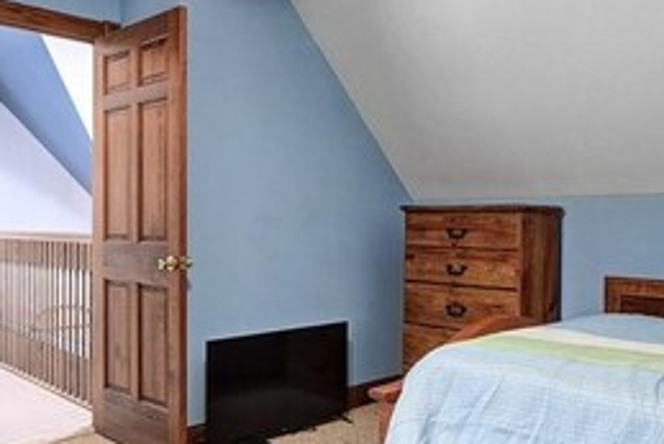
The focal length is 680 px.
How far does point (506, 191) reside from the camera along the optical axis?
3.98 m

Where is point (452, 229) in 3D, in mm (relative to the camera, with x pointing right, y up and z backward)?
(659, -43, -3645)

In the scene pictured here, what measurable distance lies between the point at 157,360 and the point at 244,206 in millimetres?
872

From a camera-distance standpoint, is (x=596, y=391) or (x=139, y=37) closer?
(x=596, y=391)

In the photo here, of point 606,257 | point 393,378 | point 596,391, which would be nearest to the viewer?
point 596,391

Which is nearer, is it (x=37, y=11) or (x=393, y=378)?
(x=37, y=11)

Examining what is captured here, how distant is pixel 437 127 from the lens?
3858 millimetres

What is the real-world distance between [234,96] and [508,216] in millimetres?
1522

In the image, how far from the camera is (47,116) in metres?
5.26

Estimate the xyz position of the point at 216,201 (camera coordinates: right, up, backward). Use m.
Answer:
(-0.56, 0.10, -3.37)

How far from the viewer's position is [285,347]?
3.59 metres

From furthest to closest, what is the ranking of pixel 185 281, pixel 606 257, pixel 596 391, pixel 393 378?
pixel 393 378
pixel 606 257
pixel 185 281
pixel 596 391

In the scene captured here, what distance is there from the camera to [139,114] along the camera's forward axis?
3299mm

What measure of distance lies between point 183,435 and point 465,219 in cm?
176

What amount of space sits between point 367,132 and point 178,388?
1.98 m

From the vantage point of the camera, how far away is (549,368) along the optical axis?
6.06 ft

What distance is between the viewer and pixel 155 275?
10.3ft

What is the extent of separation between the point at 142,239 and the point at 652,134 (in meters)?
2.46

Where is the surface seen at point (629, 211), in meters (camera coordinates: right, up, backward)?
(1.58, 0.05, -3.54)

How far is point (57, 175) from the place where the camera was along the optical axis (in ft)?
18.5

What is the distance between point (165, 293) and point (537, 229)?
1906 millimetres

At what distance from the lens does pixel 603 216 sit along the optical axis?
3638 mm

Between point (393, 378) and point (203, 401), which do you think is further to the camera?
point (393, 378)
